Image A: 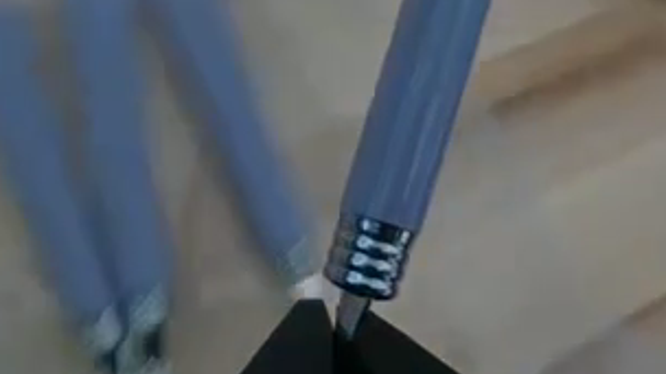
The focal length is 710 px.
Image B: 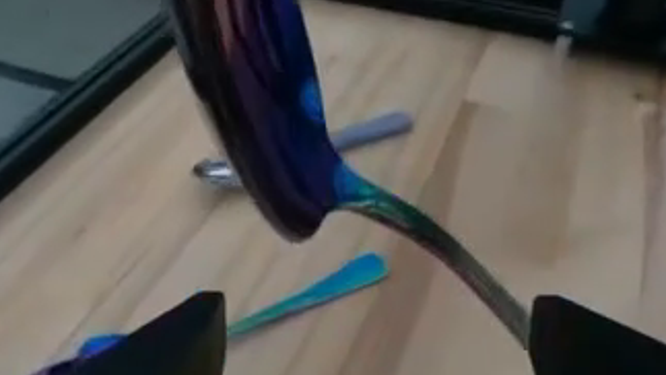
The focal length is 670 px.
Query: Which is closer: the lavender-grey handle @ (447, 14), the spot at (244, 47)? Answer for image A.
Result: lavender-grey handle @ (447, 14)
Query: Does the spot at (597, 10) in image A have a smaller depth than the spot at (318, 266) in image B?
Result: yes
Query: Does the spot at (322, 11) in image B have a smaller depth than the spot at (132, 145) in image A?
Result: no
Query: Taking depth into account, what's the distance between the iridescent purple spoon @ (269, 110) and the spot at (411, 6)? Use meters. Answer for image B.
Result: 0.549
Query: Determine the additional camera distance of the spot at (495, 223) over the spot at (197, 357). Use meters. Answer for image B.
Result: 0.331
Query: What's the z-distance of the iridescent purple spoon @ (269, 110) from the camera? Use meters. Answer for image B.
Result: 0.103
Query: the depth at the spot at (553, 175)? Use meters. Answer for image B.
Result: 0.451
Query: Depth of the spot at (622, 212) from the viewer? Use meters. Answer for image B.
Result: 0.425
